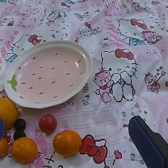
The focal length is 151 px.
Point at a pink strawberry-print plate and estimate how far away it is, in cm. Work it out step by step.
Location: (48, 73)
Opposite edges: (8, 96), (88, 53)
Size in pixels = sqrt((88 - 8)^2 + (96 - 53)^2) = 91 px
True size: about 19.3 cm
Depth = focal length * true size / size in pixels = 151 * 19.3 / 91 = 32.0 cm
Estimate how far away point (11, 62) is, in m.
0.38
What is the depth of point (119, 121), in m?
0.23
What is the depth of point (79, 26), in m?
0.45
